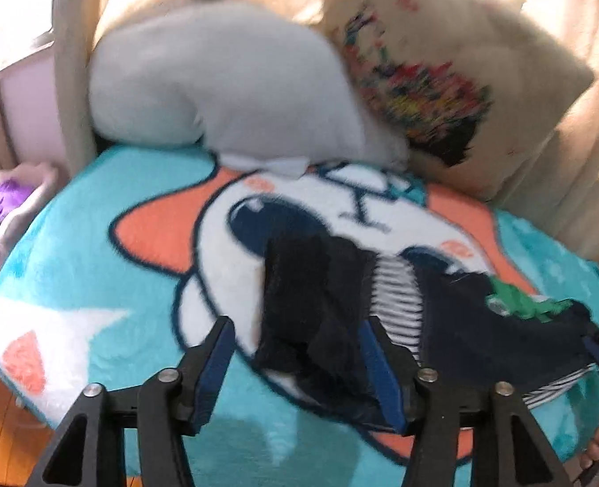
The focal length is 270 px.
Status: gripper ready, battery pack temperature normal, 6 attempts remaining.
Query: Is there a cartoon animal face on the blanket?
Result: Yes, the blanket shows a cartoon animal face.
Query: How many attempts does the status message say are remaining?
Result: 6 attempts
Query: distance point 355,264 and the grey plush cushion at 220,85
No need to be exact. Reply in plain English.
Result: Around 0.22 meters.
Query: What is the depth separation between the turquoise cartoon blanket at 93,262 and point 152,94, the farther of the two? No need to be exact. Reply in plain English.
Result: About 0.06 meters further away.
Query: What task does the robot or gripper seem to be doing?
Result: It seems to be handling or folding a dark piece of clothing on a blanket.
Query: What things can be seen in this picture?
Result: Cartoon blanket, two cushions, dark striped clothing, curtain, gripper jaws
